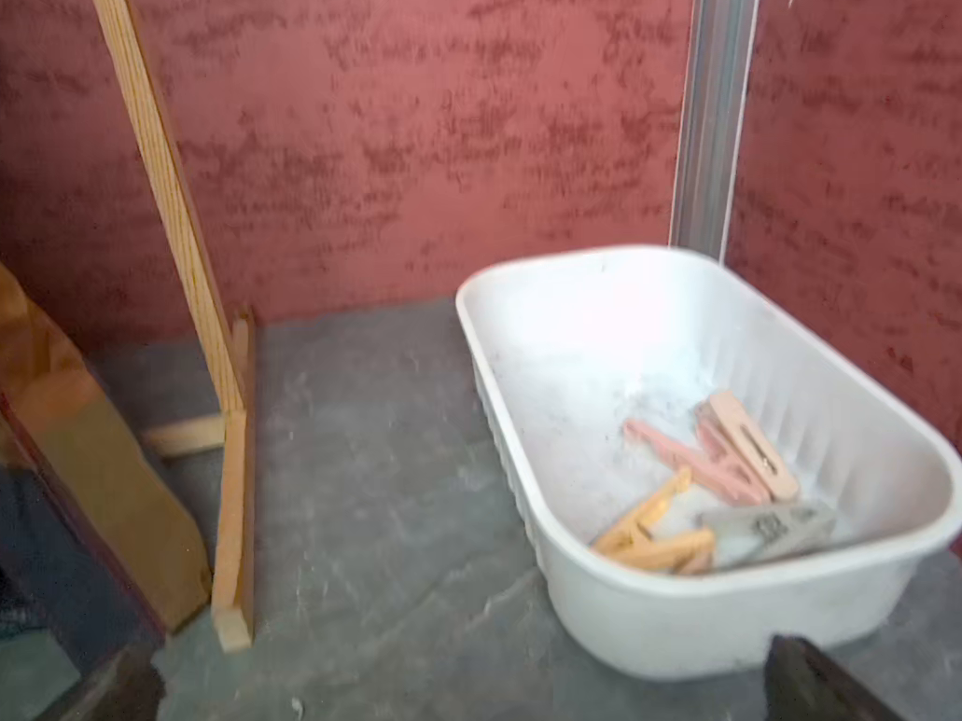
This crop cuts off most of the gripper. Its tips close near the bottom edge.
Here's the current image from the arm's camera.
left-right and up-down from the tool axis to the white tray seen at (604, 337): 100 millimetres right / 110 millimetres down.
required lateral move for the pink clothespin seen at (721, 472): Right.
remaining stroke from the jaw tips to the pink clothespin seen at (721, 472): 184 millimetres.
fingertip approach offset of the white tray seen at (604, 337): 316 millimetres.
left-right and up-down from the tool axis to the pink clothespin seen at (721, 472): 130 millimetres right / 111 millimetres down.
